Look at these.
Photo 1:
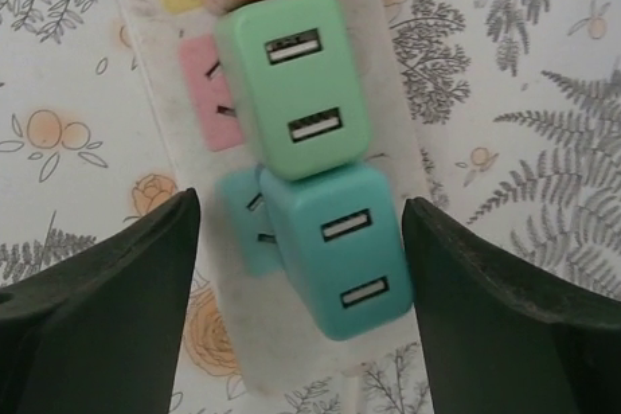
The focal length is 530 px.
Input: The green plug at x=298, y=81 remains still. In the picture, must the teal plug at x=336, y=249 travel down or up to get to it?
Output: up
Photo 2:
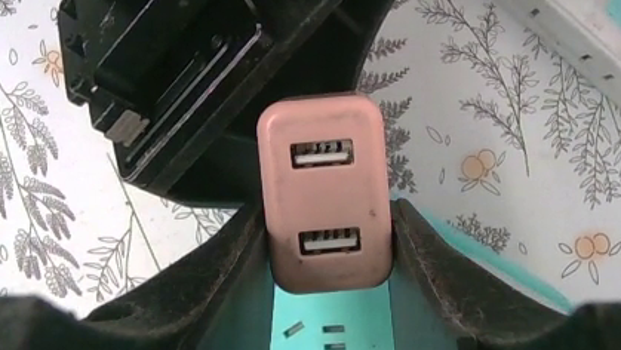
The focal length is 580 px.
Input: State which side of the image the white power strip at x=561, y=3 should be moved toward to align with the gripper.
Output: left
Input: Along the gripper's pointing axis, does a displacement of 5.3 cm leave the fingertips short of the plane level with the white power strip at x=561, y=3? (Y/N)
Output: Y
